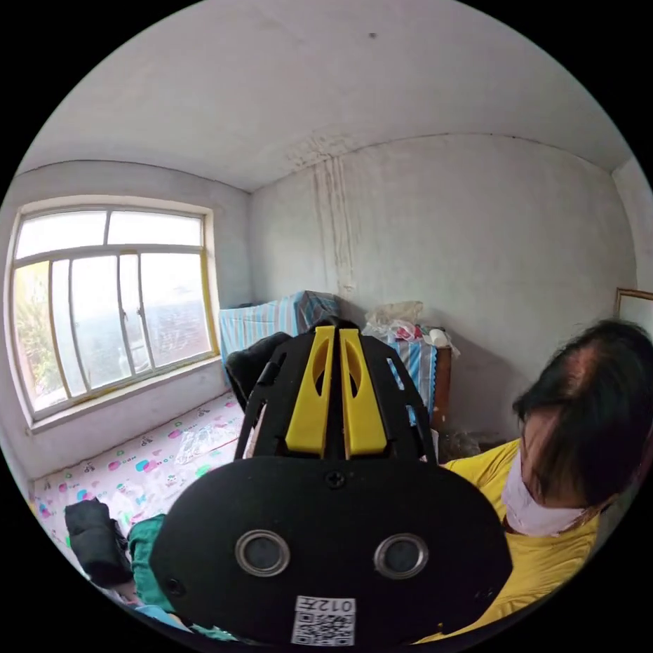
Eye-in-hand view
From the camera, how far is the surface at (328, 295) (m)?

1.93 meters.

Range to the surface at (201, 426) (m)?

1.51 meters.

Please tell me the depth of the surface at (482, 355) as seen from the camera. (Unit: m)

1.47 meters.

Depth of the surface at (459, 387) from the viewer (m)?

1.60 meters.

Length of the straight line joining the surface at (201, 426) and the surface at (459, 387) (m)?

2.50 meters.

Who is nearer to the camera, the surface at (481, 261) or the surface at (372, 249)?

The surface at (481, 261).

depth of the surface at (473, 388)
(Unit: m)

1.54 meters.

